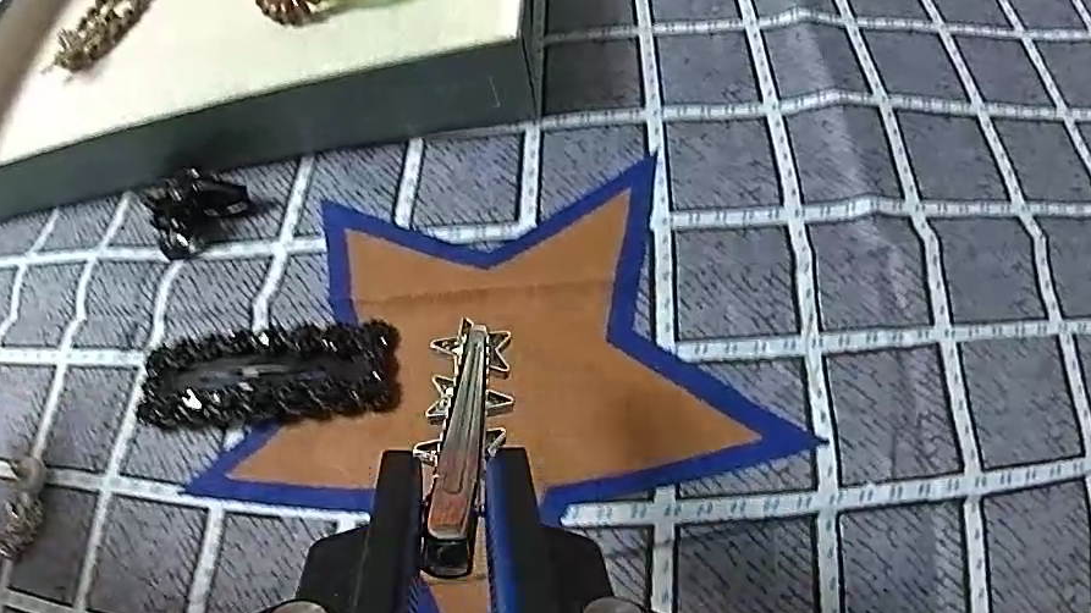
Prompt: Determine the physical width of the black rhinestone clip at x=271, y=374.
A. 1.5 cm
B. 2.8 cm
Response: B.

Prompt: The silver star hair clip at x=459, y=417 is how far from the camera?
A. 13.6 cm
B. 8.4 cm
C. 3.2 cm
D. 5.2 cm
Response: A.

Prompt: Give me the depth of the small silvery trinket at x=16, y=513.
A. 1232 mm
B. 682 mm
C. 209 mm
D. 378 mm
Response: C.

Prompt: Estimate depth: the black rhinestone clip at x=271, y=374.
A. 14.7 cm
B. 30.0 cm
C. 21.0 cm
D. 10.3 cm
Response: C.

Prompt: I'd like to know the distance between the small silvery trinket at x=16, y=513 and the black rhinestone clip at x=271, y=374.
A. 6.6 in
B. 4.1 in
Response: B.

